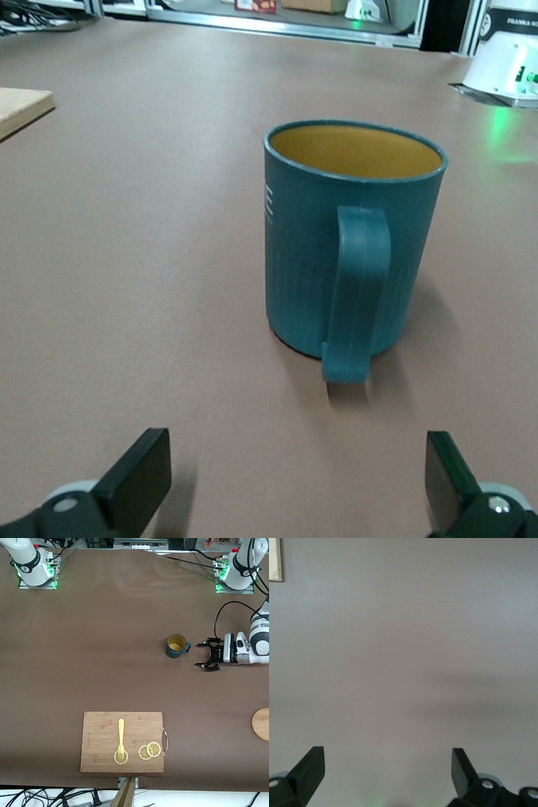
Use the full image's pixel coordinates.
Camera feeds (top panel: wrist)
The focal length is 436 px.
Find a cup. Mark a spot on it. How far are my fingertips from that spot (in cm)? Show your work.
Where the fingertips would meet: at (300, 438), depth ≈ 16.4 cm
Cup: at (350, 240), depth ≈ 14.9 cm
Forward = object depth - fingertip depth = 14.9 - 16.4 = -1.5 cm
Right of the fingertips ≈ 1.8 cm
Down from the fingertips ≈ -7.4 cm
Distance = √(forward² + right² + down²) = √((-1.5)² + 1.8² + (-7.4)²) = 7.8 cm
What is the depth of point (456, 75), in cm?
103.9
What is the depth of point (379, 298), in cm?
15.6
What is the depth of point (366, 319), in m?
0.16
